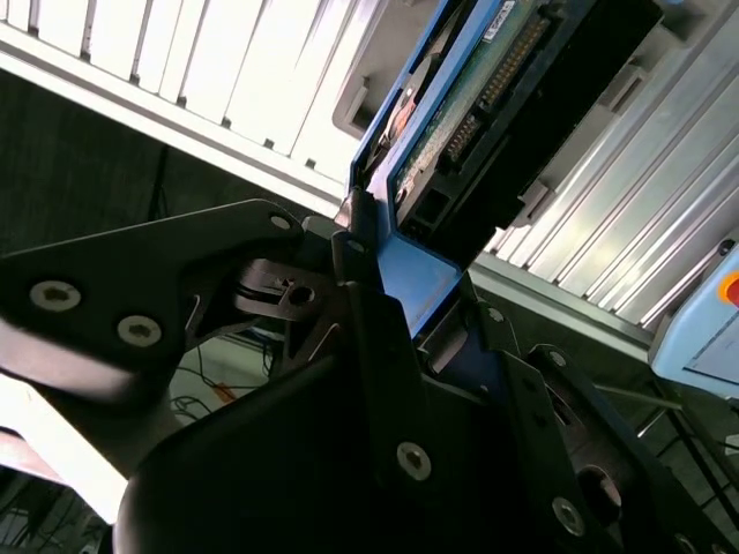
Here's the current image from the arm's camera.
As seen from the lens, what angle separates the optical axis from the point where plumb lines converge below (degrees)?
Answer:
32°
